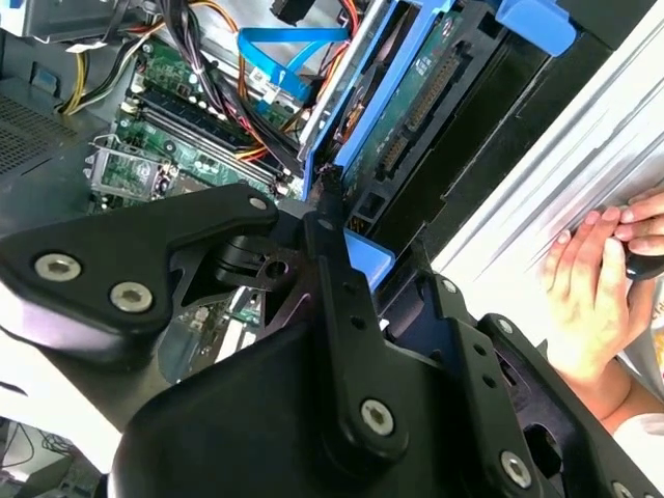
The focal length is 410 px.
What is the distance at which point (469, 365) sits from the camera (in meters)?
0.09

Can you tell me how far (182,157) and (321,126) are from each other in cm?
20.7

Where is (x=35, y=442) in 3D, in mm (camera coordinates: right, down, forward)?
(-1365, 907, 1886)

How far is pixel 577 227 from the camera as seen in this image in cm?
42.5

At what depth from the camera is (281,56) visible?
0.35 meters

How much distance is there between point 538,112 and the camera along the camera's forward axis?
0.661 ft

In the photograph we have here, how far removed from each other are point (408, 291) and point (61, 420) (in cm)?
9.6

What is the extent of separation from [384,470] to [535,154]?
0.40 m

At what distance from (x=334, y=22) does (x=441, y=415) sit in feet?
1.10

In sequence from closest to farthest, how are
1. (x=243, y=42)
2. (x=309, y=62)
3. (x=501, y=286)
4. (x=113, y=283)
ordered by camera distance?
1. (x=113, y=283)
2. (x=243, y=42)
3. (x=309, y=62)
4. (x=501, y=286)

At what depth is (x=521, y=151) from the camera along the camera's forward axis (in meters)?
0.21

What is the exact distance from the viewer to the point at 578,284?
408 millimetres

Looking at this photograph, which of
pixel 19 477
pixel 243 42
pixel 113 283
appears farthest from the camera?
pixel 19 477

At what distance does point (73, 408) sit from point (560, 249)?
0.46m

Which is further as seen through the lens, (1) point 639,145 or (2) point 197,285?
(1) point 639,145

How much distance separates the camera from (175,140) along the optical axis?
382 millimetres

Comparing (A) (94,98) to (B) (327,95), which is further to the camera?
(A) (94,98)

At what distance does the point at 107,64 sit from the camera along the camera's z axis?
352 millimetres

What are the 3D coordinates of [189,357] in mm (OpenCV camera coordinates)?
(-145, 114, 422)

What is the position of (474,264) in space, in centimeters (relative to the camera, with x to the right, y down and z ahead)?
(16.1, 1.9, 45.8)

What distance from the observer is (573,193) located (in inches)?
16.03

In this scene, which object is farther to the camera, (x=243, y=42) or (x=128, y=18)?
(x=128, y=18)
